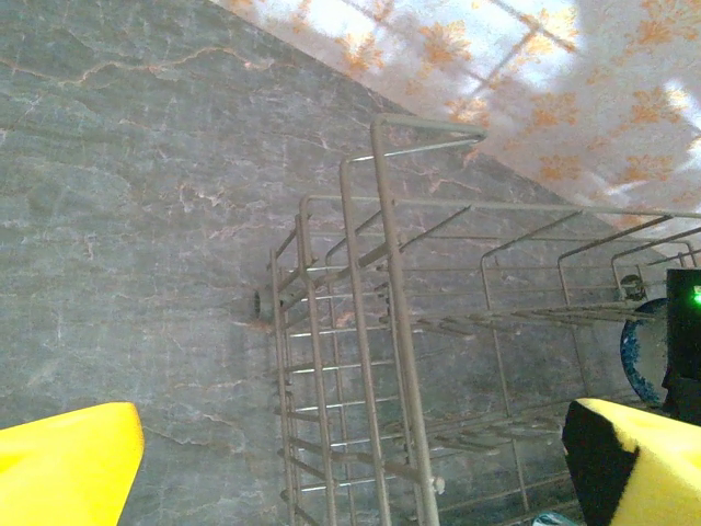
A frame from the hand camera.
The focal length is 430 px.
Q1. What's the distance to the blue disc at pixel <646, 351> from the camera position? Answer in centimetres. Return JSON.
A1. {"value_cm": 42.8}

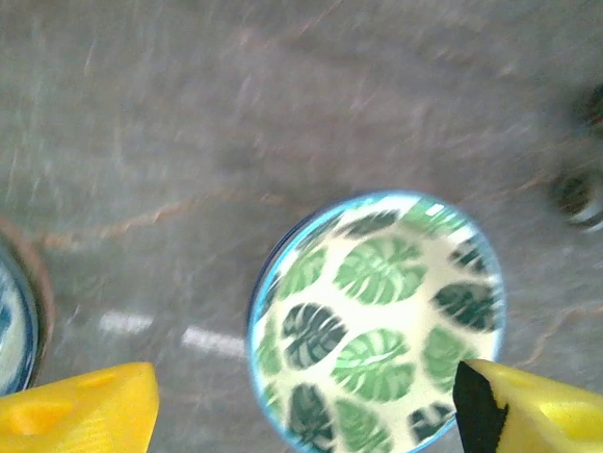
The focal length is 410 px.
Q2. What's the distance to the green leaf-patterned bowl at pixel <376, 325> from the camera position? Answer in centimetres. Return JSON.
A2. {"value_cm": 22.7}

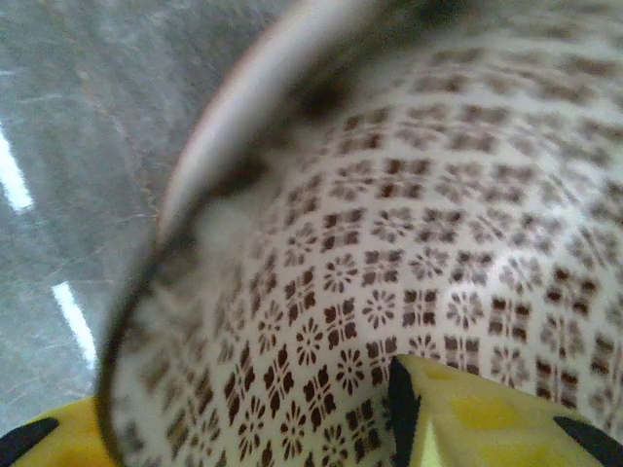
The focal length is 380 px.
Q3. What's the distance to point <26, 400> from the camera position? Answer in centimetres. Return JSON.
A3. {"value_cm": 11.7}

